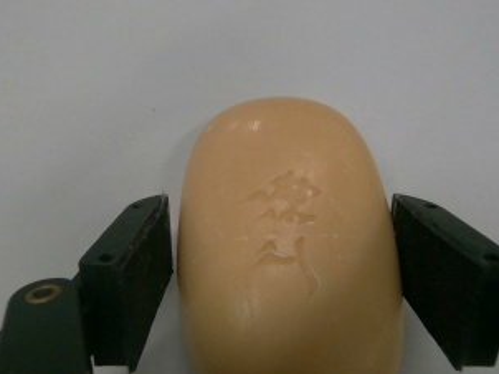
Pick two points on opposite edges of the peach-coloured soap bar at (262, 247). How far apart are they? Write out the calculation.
True size ≈ 5.0 cm
Edges: (179, 247), (394, 247)
Size in the image = 394 − 179 = 215 px
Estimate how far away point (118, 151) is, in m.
0.127
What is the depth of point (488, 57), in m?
0.138
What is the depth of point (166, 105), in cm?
13.4
